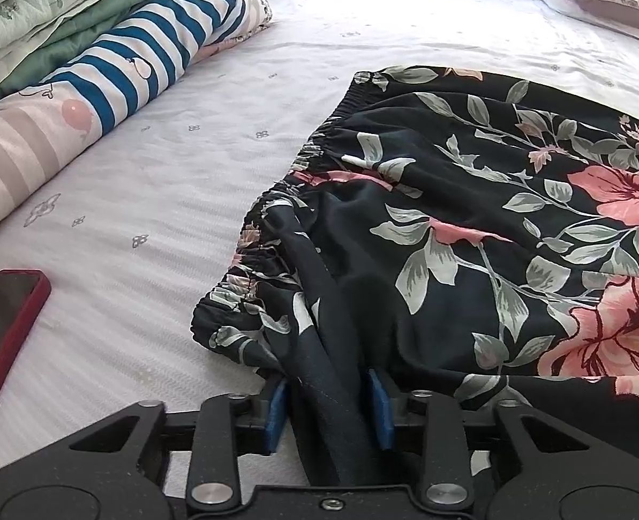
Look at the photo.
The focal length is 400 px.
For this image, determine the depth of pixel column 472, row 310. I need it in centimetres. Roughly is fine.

17

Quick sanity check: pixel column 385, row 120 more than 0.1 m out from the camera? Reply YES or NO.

YES

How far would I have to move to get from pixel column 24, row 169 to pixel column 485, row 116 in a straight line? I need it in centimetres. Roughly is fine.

44

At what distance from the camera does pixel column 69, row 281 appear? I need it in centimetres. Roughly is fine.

24

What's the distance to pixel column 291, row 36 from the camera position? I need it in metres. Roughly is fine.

0.62

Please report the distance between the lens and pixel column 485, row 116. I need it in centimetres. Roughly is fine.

29

